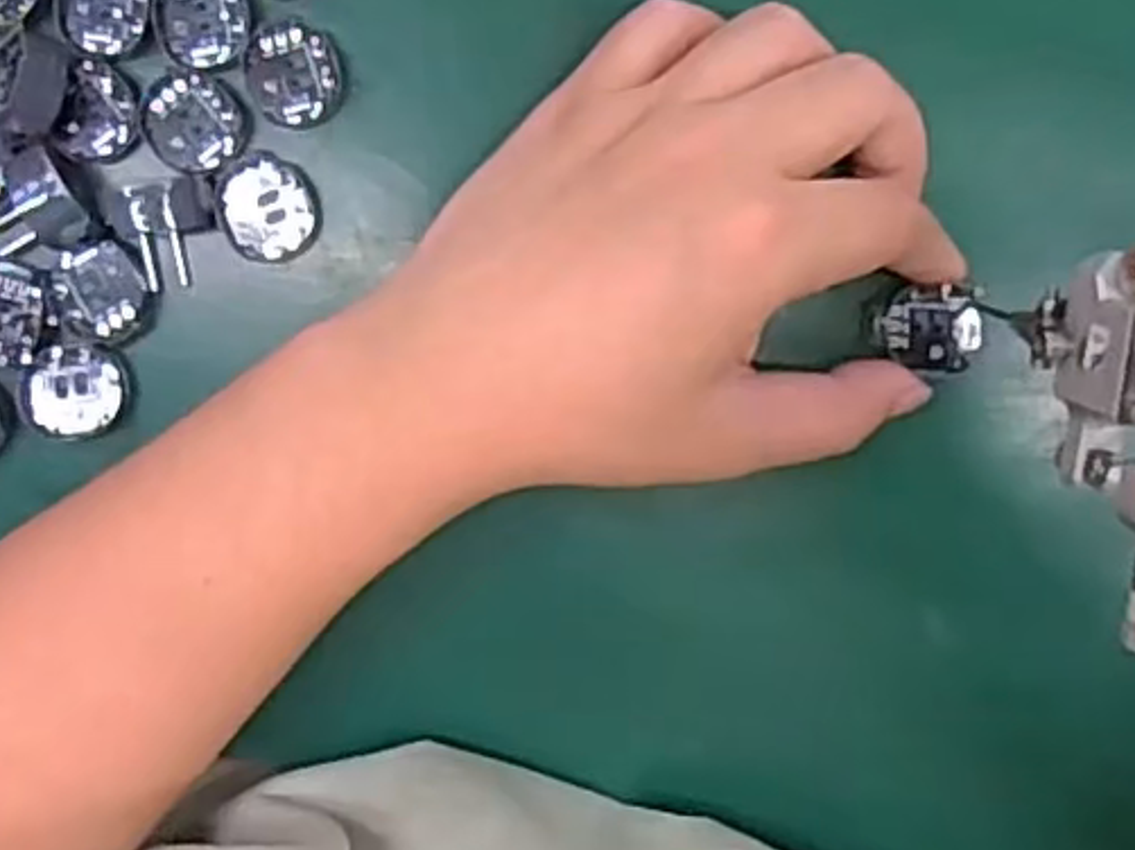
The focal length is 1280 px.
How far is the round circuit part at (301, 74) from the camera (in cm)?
34.0
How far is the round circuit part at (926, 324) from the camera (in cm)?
33.7
